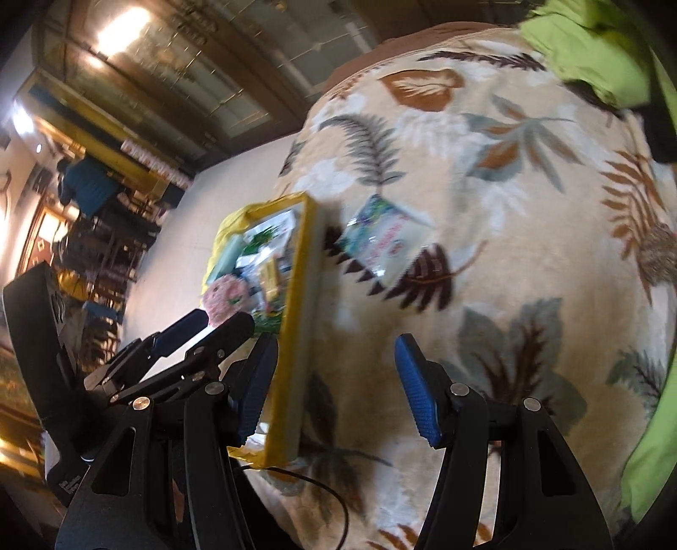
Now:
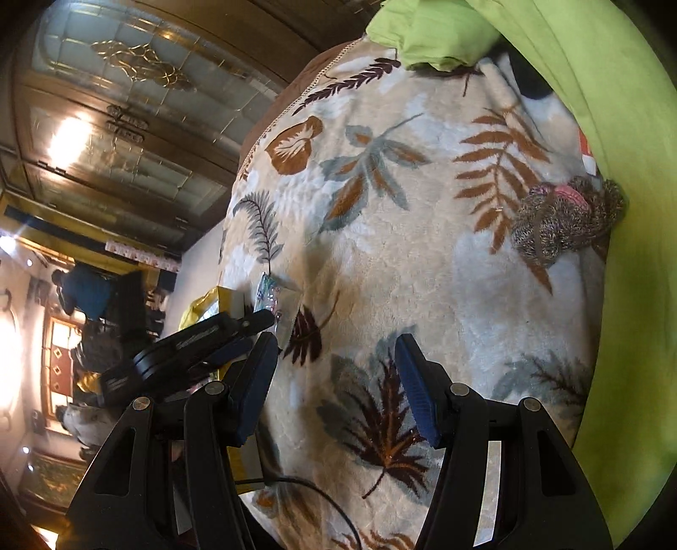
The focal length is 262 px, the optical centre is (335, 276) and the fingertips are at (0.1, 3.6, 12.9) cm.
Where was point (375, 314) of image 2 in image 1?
[524, 277]
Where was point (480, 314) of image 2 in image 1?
[611, 305]
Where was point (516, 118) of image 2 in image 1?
[649, 168]
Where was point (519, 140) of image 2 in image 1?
[648, 185]
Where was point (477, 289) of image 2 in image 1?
[611, 283]
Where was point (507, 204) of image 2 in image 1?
[635, 227]
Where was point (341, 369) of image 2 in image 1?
[472, 327]
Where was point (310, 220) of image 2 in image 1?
[456, 160]
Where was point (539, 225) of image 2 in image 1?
[666, 250]
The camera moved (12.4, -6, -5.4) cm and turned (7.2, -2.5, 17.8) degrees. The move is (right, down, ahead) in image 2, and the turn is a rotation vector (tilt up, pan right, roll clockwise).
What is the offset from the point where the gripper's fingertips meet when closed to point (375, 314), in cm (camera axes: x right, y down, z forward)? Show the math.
Same point in image 1: (524, 277)
Lens distortion: too large to triangulate
Depth ≈ 22.3 cm
Right of the camera = (x - centre x) · depth / focal length = (375 - 335) · 22.3 / 262 = 3.4 cm
Down from the camera = (y - centre y) · depth / focal length = (314 - 276) · 22.3 / 262 = 3.2 cm
From the fingertips = (right, down, depth) - fingertips = (3.4, 3.2, 22.3) - (0.1, 3.6, 12.9) = (3.3, -0.4, 9.4) cm
Between the fingers? no
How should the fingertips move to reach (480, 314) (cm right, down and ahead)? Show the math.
Same point in image 1: (611, 305)
Lens distortion: too large to triangulate
Depth ≈ 16.4 cm
Right of the camera ≈ 10.3 cm
Down from the camera ≈ 2.7 cm
From the fingertips = (right, down, depth) - fingertips = (10.3, 2.7, 16.4) - (0.1, 3.6, 12.9) = (10.2, -0.9, 3.5) cm
Between the fingers? no
